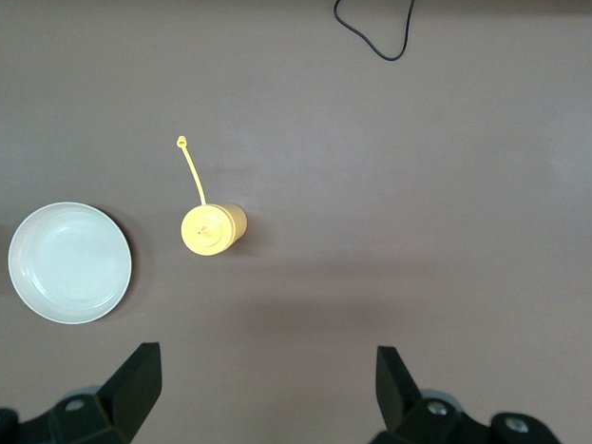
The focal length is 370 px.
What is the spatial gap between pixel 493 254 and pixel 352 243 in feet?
0.78

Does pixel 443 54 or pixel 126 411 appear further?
pixel 443 54

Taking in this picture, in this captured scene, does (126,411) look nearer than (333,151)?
Yes

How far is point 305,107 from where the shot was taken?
1.954ft

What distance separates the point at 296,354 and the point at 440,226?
320 mm

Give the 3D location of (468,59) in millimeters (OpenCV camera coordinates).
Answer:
(280, -264, 591)

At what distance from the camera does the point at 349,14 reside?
1.925ft

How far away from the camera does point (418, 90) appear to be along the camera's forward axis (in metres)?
0.59

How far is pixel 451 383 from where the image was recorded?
2.038 feet

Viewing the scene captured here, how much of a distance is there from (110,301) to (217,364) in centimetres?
20.4

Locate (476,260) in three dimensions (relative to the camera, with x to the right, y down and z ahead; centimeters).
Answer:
(30.1, 6.5, 61.0)

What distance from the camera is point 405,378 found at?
12.1 cm

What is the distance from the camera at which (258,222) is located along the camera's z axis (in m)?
0.61

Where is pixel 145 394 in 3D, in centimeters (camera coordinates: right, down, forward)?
(-5.6, 6.4, 13.5)

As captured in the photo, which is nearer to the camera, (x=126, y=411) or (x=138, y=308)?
(x=126, y=411)

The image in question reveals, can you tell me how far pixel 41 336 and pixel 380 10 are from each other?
780 millimetres

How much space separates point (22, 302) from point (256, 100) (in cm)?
51.9

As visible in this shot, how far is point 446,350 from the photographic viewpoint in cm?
61.8

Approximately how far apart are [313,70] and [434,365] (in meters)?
0.53

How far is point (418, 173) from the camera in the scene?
60.2 centimetres

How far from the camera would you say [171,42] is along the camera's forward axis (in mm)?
589
